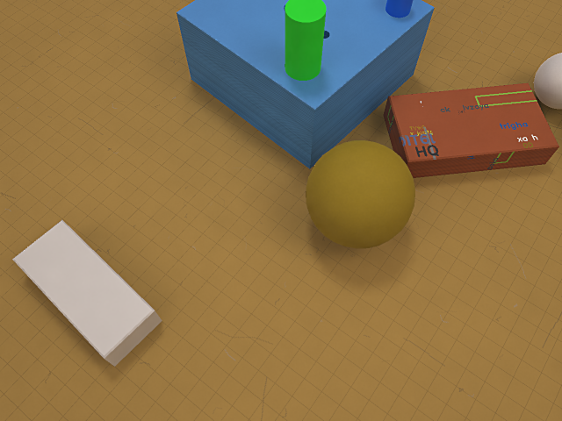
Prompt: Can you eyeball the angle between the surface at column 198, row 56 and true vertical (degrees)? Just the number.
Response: 0

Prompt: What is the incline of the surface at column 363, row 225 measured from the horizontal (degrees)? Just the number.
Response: 63

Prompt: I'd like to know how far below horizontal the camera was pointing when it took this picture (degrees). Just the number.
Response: 61

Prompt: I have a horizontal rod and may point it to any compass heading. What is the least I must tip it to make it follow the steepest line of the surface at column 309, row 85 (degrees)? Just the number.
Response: 0

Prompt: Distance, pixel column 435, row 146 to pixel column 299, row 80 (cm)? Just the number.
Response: 9

